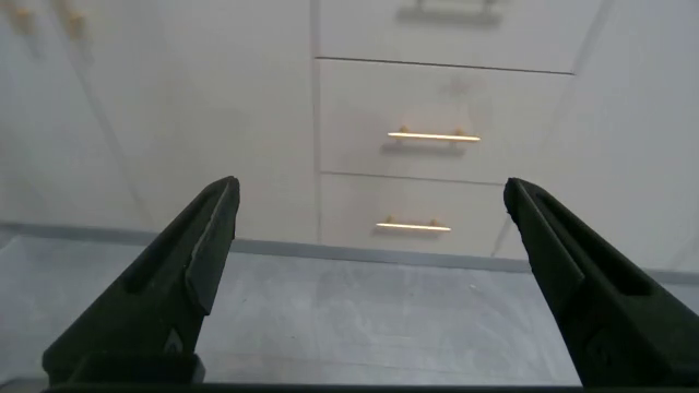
From the camera's viewpoint, the closer of the spot at pixel column 73, row 80 and the spot at pixel column 335, row 216 is the spot at pixel column 73, row 80.
A string stretched from the spot at pixel column 576, row 120 to the spot at pixel column 39, row 254 would measure 127.6 centimeters.
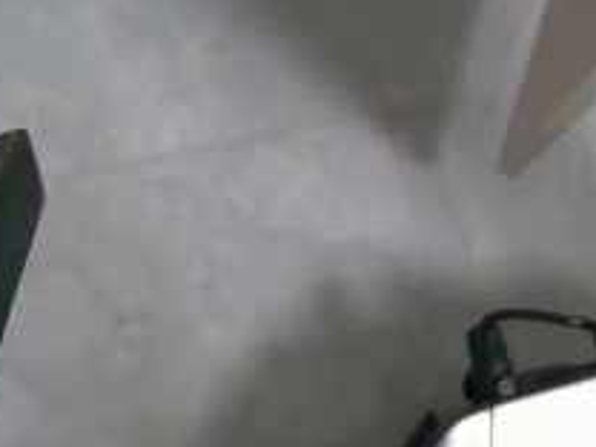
A string stretched from the spot at pixel column 67, row 150 to the spot at pixel column 190, row 156 would measure 11.0 centimeters.
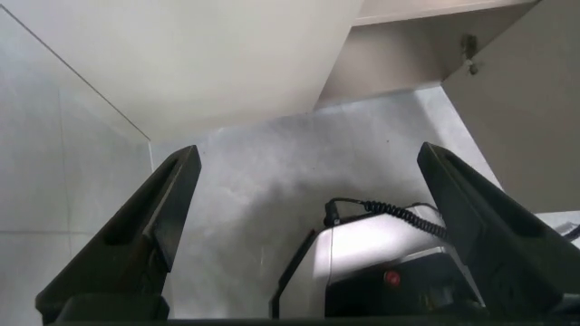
A string stretched from the spot at pixel column 407, row 107 to the spot at pixel column 383, row 87 would measure 20.4 centimeters.
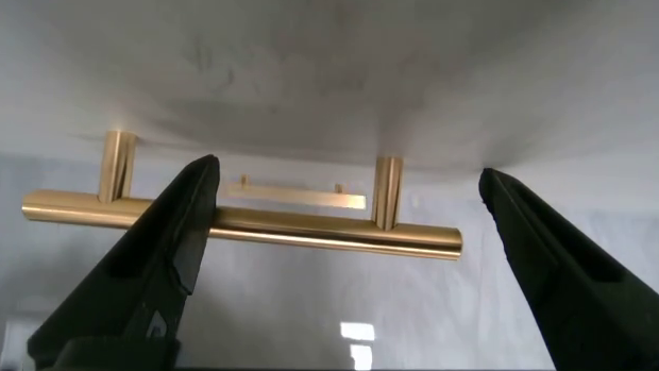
A string stretched from the spot at pixel column 643, row 234 to the spot at pixel column 218, row 331 would measure 70.0 centimeters.
